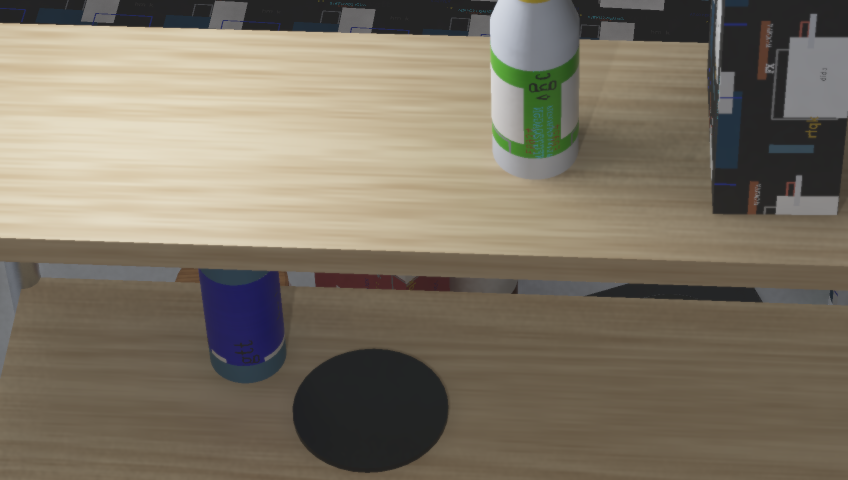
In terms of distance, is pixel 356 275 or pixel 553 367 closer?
pixel 553 367

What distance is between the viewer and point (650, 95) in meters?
1.486

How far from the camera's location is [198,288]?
5.503 ft

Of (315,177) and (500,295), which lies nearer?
(315,177)

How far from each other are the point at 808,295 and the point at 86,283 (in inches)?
21.06

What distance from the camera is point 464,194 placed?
144.1cm

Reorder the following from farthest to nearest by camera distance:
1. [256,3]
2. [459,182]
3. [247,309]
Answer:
[256,3]
[247,309]
[459,182]

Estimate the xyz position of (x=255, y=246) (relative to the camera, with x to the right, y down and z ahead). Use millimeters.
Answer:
(-84, 3, 1421)

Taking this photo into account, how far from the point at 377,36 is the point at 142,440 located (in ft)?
0.879

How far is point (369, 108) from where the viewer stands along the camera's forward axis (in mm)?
1486

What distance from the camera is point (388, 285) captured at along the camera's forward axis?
5.853ft

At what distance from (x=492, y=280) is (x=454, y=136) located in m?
0.358

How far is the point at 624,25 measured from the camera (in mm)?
3447

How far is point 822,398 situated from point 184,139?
396 mm

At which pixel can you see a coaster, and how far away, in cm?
(370, 410), 160.4 cm

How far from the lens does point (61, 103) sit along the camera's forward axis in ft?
4.908

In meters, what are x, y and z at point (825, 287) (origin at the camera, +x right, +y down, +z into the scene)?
(0.198, 0.023, 1.411)

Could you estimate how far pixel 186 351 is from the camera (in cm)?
164.4
